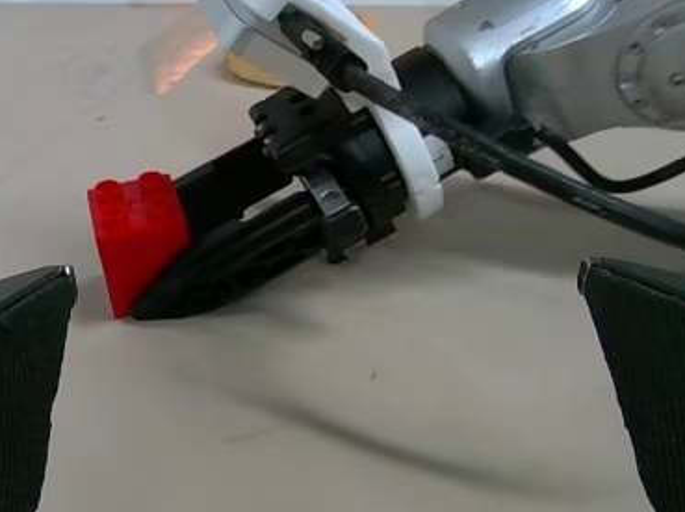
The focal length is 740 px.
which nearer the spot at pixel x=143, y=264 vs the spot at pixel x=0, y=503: the spot at pixel x=0, y=503
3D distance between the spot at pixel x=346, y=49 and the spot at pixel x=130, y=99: 10.8 inches
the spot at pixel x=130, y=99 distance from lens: 17.9 inches
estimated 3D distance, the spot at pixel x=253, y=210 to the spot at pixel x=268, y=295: 1.3 inches
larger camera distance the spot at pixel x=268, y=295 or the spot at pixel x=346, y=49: the spot at pixel x=268, y=295
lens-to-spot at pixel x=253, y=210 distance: 10.8 inches
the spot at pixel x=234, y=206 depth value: 10.7 inches
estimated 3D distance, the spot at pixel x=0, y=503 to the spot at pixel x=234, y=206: 8.0 inches
